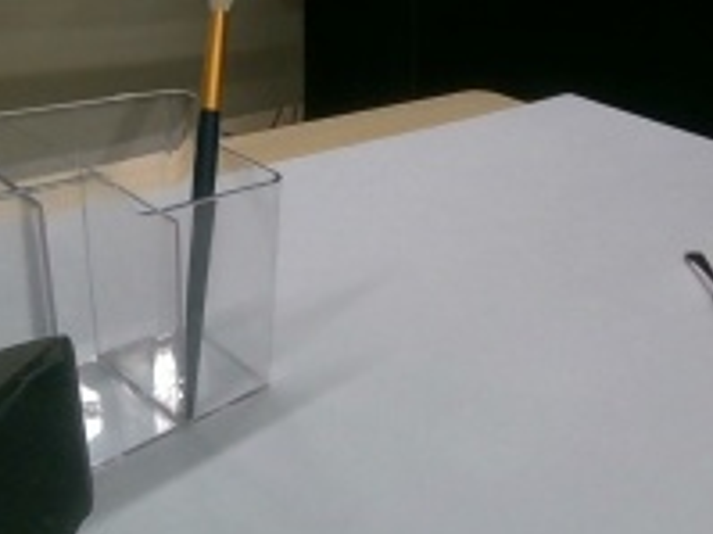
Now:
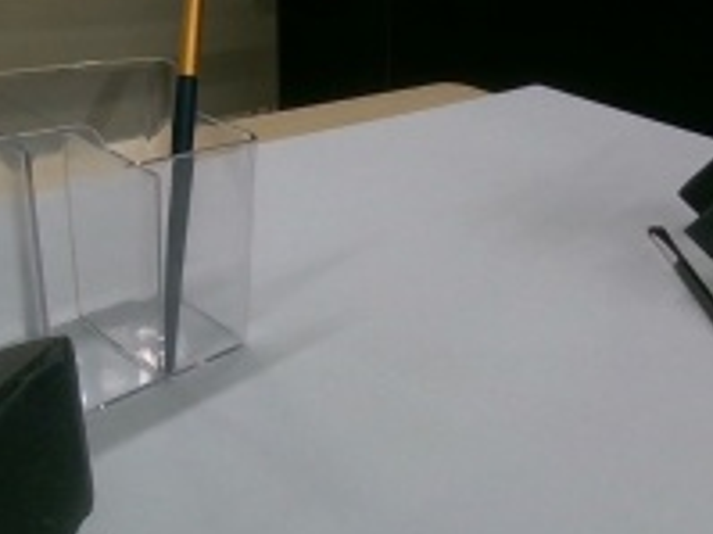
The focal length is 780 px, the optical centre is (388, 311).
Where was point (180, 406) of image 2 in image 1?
[201, 456]
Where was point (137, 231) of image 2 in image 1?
[157, 275]
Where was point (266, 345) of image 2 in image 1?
[290, 387]
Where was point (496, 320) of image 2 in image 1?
[527, 357]
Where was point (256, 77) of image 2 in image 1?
[282, 76]
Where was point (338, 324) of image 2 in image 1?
[363, 360]
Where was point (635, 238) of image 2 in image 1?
[672, 265]
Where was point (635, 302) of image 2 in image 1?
[672, 337]
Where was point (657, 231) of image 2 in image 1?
[695, 257]
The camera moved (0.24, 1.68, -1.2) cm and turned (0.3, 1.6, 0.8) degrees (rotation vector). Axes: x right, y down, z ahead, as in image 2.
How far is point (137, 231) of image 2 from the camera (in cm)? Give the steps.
Same point in image 1: (157, 275)
Lens distortion: small
Without the rotation = (157, 275) rotated by (-0.3, -1.6, -0.8) degrees = (133, 282)
Shift in y = 282 − 231 = 51 px
Pixels from centre = 282 − 311 = -29 px
Depth = (focal length × move down − pixels from centre × move ahead) ÷ shift = (780 × 1.68 − (-29) × (-1.2)) ÷ 51 = (1310.4 − 34.8) ÷ 51 = 1275.6 ÷ 51 = 25.0 cm
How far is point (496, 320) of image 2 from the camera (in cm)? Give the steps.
Same point in image 1: (527, 357)
Lens distortion: small
Without the rotation = (527, 357) rotated by (-0.3, -1.6, -0.8) degrees = (505, 359)
Shift in y = 359 − 320 = 39 px
Pixels from centre = 359 − 311 = 48 px
Depth = (focal length × move down − pixels from centre × move ahead) ÷ shift = (780 × 1.68 − 48 × (-1.2)) ÷ 39 = (1310.4 − (-57.6)) ÷ 39 = 1368 ÷ 39 = 35.1 cm
